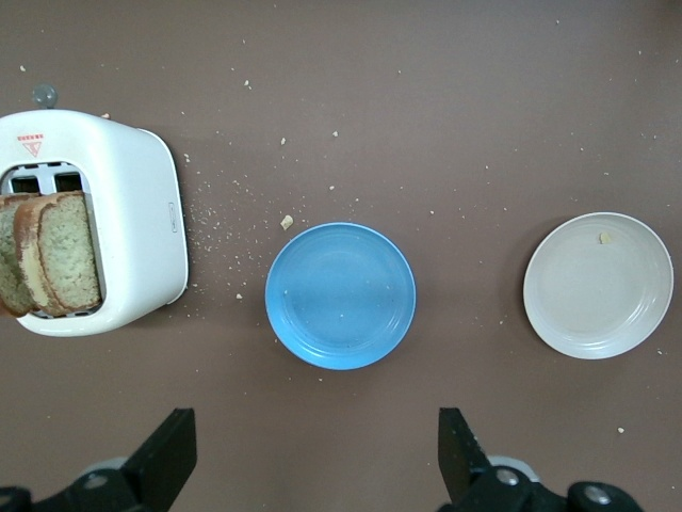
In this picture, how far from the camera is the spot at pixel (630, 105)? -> 52.8 centimeters
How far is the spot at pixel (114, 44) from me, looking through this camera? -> 52.2 centimeters
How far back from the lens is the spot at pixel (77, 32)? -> 52.1 centimeters
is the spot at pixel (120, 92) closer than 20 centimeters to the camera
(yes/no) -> no
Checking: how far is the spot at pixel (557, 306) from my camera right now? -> 54.4 centimeters
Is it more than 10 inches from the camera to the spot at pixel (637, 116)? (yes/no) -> yes
